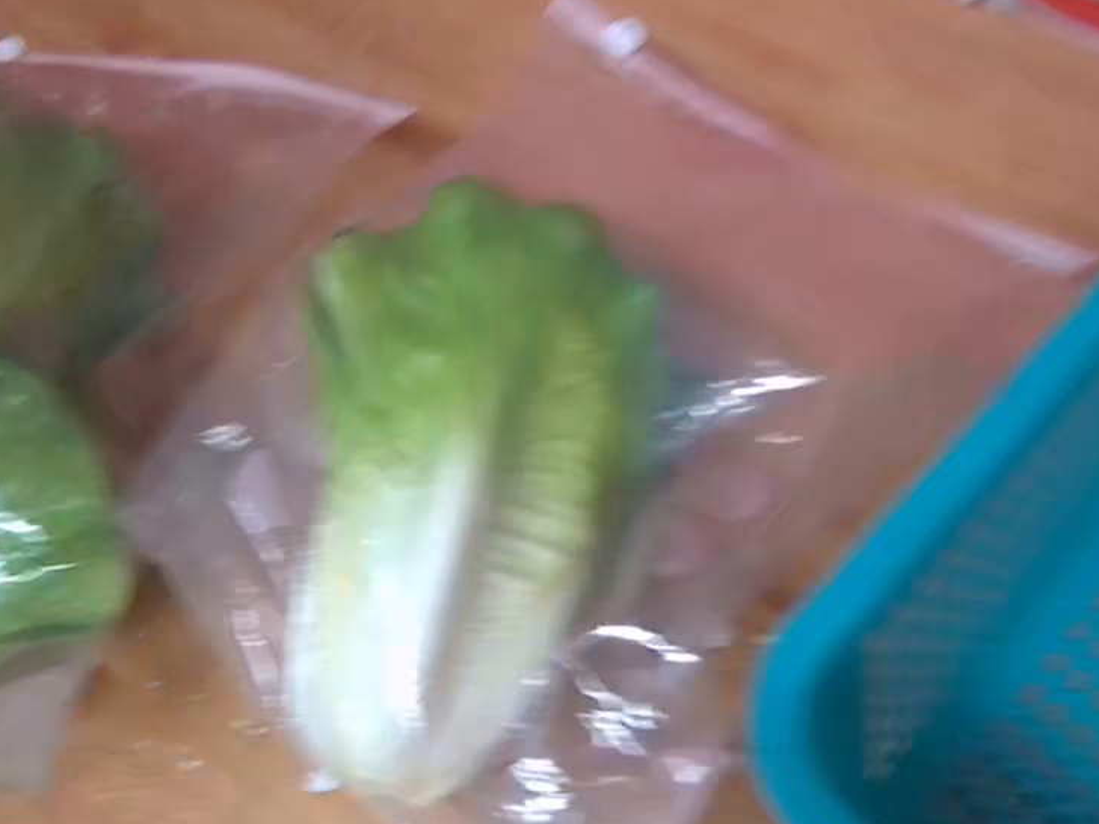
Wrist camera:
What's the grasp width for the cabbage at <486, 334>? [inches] 3.6 inches
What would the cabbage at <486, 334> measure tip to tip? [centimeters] 17.8 centimeters
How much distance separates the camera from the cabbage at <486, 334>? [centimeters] 31.1 centimeters
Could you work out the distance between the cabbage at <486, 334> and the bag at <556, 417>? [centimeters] 3.2 centimeters
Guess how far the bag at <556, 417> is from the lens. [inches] 12.2 inches
